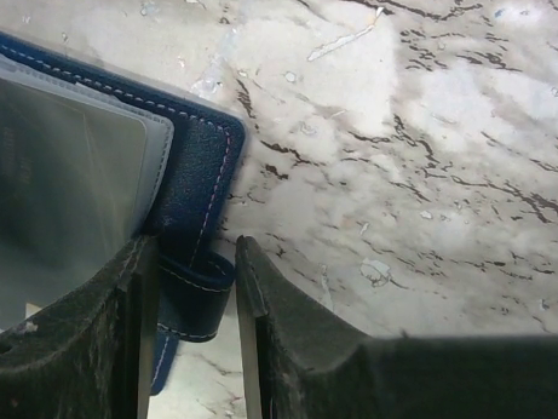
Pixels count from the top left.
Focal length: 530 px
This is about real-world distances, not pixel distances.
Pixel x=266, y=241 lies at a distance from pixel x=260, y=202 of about 1.2 cm.
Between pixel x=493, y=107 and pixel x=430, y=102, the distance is 1.4 cm.
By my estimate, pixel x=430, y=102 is 12.8 cm from the camera.
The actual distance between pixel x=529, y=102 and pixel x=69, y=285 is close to 13.6 cm.
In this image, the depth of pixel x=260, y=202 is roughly 14.6 cm.
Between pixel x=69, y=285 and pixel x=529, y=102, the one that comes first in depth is pixel x=529, y=102.
